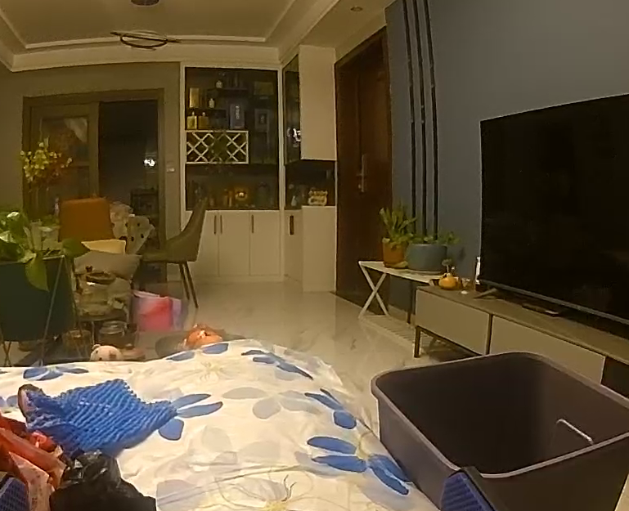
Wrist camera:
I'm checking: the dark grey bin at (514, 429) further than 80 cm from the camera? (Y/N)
N
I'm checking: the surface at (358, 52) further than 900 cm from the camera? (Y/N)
N
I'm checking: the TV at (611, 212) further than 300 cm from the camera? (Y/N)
N
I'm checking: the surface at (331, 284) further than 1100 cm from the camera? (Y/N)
N
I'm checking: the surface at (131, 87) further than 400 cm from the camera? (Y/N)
Y
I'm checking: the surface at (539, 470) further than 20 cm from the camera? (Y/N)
Y
